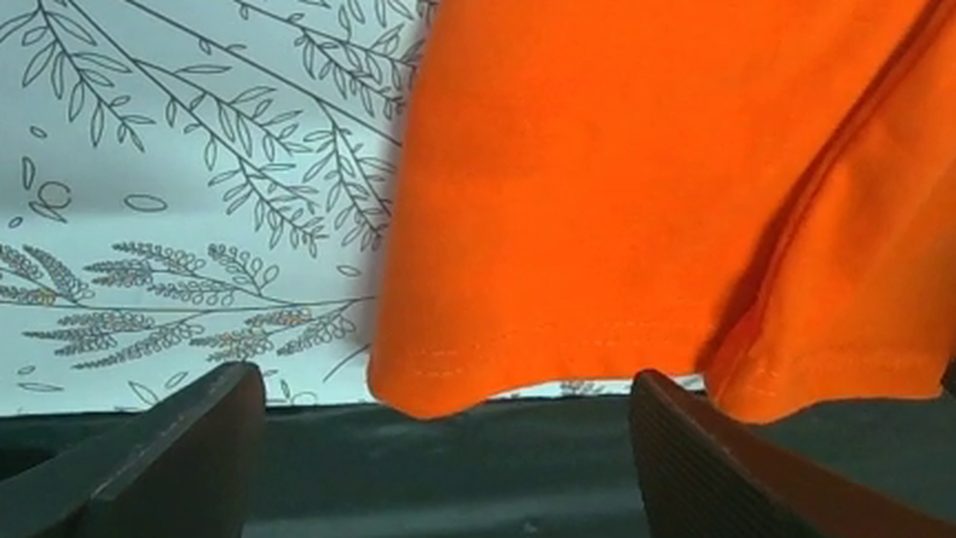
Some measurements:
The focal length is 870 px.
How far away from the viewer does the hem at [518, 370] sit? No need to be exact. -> From the lens, the hem is about 9 inches away.
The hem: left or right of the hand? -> To grasp the hem, the jaws have to slide right.
